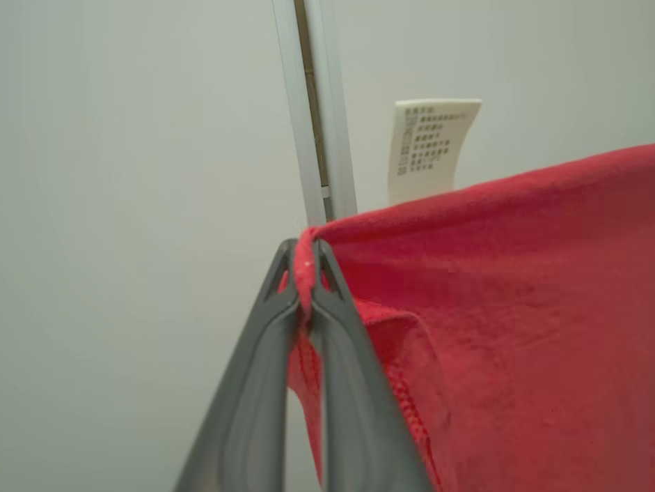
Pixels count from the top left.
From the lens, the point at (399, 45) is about 49.4 cm away.
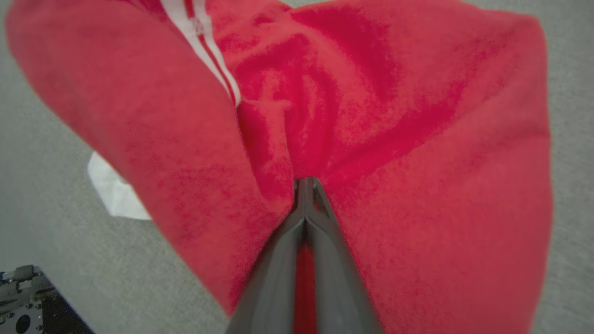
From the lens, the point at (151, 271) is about 12.3 cm away.
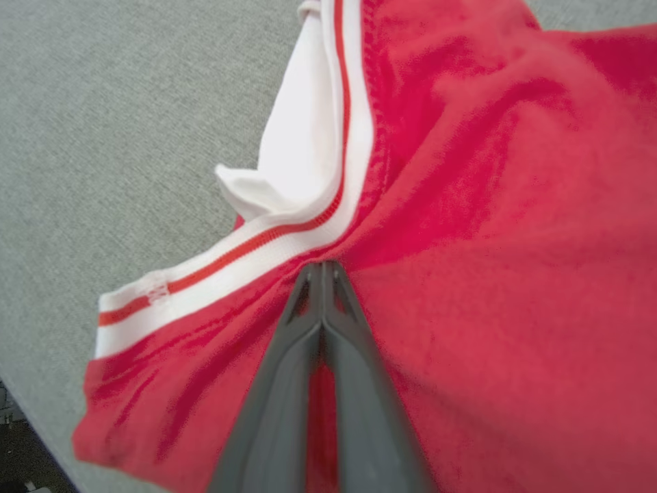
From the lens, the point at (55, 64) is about 17.3 cm away.
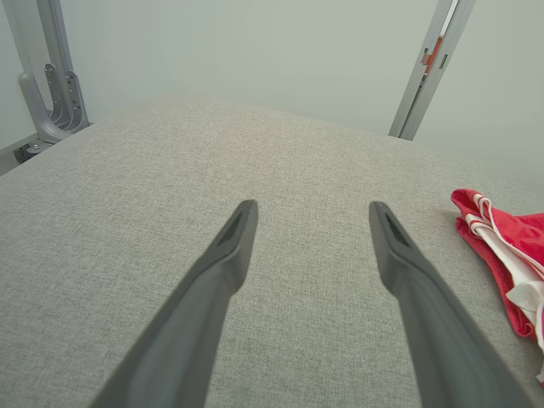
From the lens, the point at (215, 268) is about 7.9 cm away.
